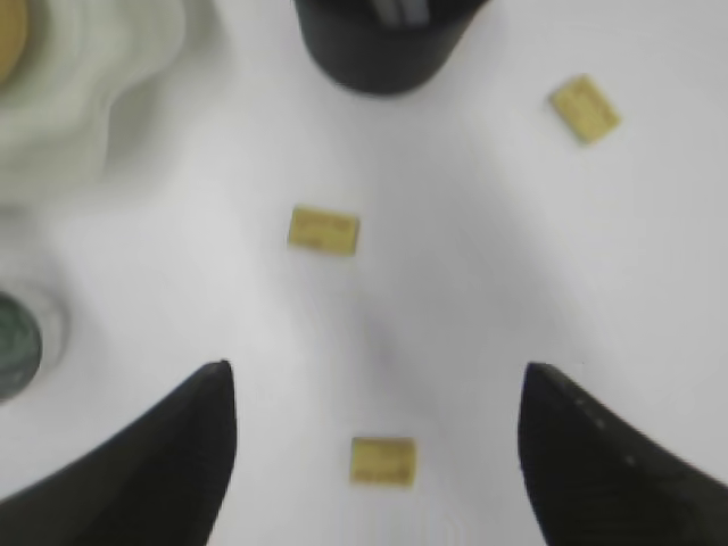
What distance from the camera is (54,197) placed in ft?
0.905

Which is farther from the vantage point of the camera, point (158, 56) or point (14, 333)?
point (158, 56)

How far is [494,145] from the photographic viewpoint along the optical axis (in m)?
0.283

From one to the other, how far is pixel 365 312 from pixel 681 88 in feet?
0.644

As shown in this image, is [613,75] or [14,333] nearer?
[14,333]

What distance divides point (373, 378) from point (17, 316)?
0.163 meters

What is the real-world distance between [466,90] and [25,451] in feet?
0.938

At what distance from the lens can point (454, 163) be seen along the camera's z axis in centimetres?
28.2

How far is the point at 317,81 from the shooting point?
0.277 metres

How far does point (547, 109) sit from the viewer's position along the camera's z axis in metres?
0.283

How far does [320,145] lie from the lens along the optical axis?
0.915 feet

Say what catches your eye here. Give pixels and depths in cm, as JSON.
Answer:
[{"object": "erasers", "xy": [323, 229], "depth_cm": 27.0}]

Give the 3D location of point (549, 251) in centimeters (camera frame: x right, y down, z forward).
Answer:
(9.5, 0.0, 28.7)

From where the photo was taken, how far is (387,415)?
0.289 meters

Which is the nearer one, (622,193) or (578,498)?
(578,498)

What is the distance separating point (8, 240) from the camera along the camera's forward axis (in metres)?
0.275

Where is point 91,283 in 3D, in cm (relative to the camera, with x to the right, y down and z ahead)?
(-13.4, 1.6, 27.8)

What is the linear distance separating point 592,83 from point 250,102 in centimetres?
16.6
